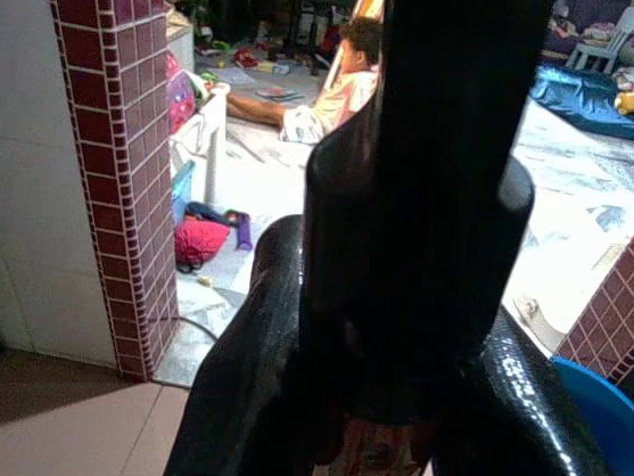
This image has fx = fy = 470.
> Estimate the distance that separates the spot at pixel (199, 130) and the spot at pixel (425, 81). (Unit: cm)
Straight line: 109.4 cm.
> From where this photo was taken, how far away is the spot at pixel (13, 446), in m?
The camera is 0.812 m from the spot at pixel (13, 446).
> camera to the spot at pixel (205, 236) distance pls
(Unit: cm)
125.9 cm or so.
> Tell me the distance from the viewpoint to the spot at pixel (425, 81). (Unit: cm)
Roughly 5.1 cm.
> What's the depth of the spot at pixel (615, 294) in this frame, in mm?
That's 876 mm.
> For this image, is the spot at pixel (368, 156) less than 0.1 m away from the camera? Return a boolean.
true
